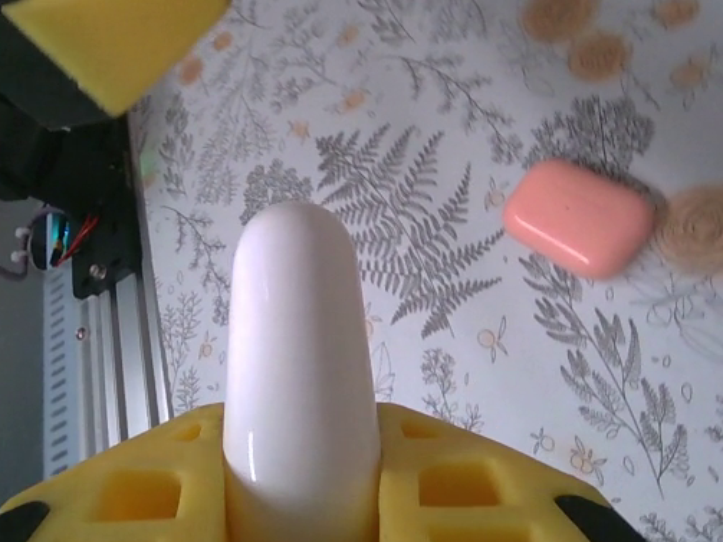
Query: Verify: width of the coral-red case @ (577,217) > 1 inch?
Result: Yes
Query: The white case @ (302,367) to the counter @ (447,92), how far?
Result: My estimate is 11.6 inches.
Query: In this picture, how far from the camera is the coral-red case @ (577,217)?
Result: 9.8 inches.
